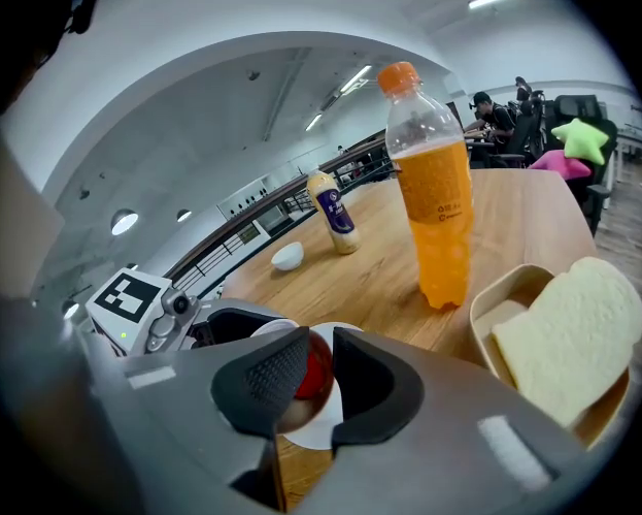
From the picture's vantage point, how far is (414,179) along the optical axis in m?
0.098

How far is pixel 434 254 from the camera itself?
13.0 centimetres

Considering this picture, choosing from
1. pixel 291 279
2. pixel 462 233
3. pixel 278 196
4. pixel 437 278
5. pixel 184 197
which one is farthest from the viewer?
pixel 184 197

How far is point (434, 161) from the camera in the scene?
8.1cm

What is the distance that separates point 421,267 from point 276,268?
449 millimetres

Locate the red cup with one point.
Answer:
(317,369)

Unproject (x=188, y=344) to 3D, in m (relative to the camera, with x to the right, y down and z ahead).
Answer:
(-0.126, 0.083, 0.111)

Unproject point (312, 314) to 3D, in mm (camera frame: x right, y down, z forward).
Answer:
(-15, 103, 273)

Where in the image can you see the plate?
(315, 426)

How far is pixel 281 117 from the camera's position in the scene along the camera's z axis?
4209 mm

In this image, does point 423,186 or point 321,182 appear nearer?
point 423,186

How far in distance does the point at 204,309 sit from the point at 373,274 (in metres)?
0.269

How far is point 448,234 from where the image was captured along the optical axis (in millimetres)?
107

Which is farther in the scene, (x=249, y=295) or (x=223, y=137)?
(x=223, y=137)

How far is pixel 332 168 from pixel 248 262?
0.823 m

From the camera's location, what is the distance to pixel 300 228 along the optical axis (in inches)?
31.81

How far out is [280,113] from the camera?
391.3 cm

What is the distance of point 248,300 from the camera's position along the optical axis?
0.429m

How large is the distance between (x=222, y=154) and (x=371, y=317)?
675.7 cm
